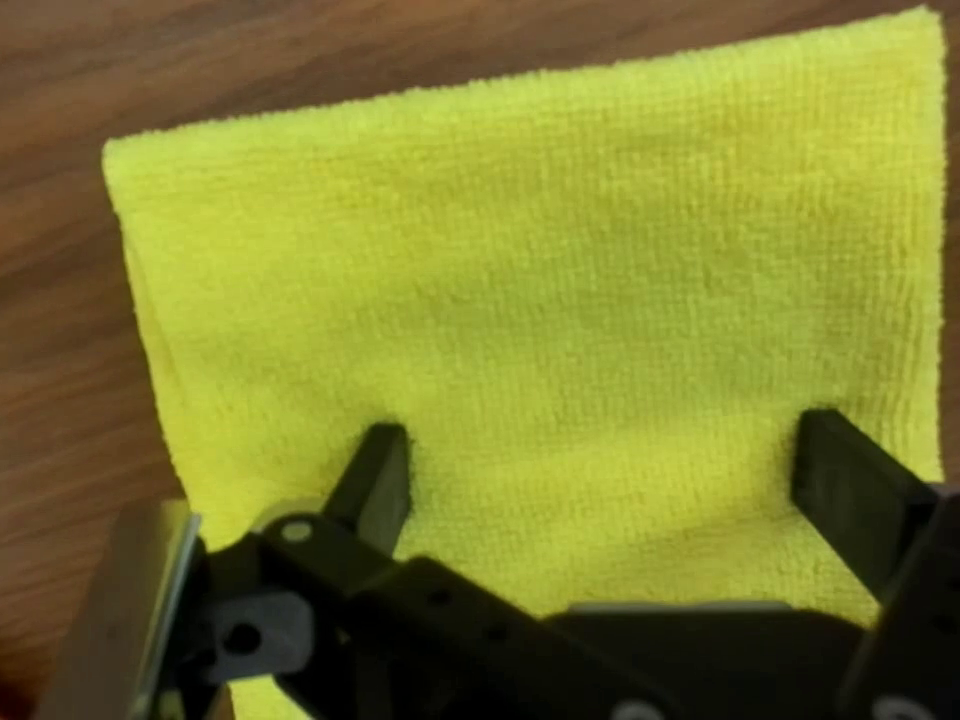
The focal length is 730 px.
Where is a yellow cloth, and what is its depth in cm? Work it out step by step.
Position in the image: (589, 263)
Edges: (164, 429), (940, 306)
Span in the image = √((940 − 164)² + (429 − 306)²) = 786 px
Physical span ≈ 16.2 cm
Depth = focal length × physical span / span in the image = 730 × 16.2 / 786 = 15.0 cm
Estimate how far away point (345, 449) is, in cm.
15.6
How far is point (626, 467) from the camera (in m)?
0.16
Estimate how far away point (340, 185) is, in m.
0.14
